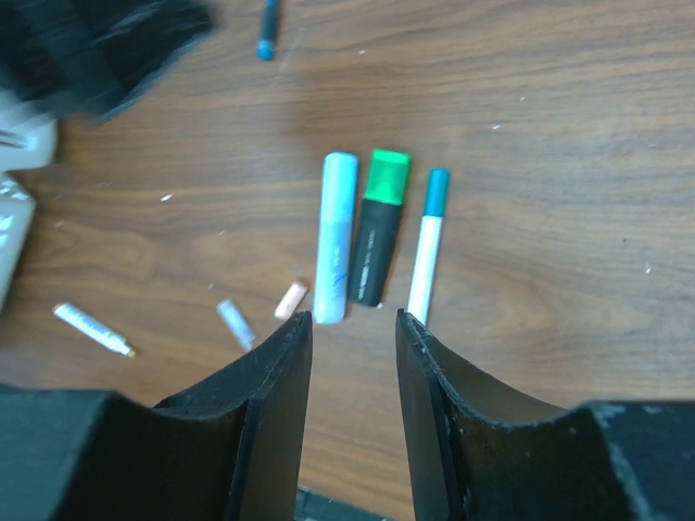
(1) If I rotate the picture 90 degrees clockwise, is the gripper below or above the thin white pen located at <422, 272>? Format: JSON
Solution: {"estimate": "above"}
(2) After swapping the green cap located at <386, 176> with the grey cap located at <235, 321>, is the grey cap located at <235, 321> on the left or right side of the green cap located at <386, 176>, as seen by the camera? Format: JSON
Solution: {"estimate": "right"}
(3) If a tag for the gripper must sit beside it facing away from the teal cap located at <434, 191>, should it go on the gripper's right or left side? Format: JSON
Solution: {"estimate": "left"}
(4) After rotating the photo 90 degrees counterclockwise, is the teal cap located at <434, 191> lower or higher than the grey cap located at <235, 321>? Format: JSON
Solution: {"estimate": "higher"}
